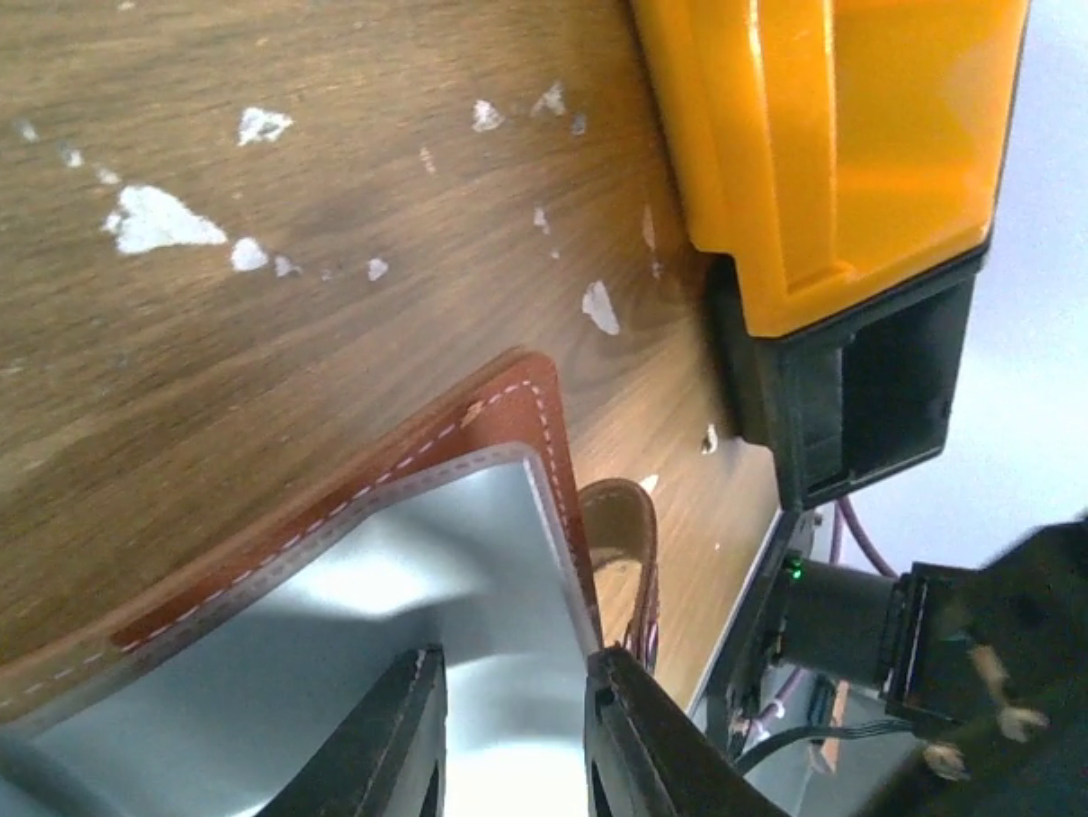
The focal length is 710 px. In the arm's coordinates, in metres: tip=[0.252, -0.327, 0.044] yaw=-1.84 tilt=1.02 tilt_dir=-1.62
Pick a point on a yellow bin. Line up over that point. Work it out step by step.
Yellow bin: at (849, 202)
Spot straight below the gripper: (488, 682)
Offset right in the picture ≈ 0.167 m
Offset up in the picture ≈ 0.071 m
Picture right, in the arm's axes = (cos(yaw), sin(yaw)) = (cos(-1.84), sin(-1.84)) = (-0.266, -0.964)
Picture up, in the arm's axes = (-sin(yaw), cos(yaw)) = (0.964, -0.266)
Move = offset right × picture right + offset up × picture up = 0.167 × (-0.266, -0.964) + 0.071 × (0.964, -0.266) = (0.024, -0.180) m
Goal = tip + move = (0.252, -0.327) + (0.024, -0.180) = (0.276, -0.507) m
Distance to move = √(0.024² + (-0.180)²) = 0.182 m
Lined up before moving (within 0.02 m)? 0.182 ≥ 0.02, so no
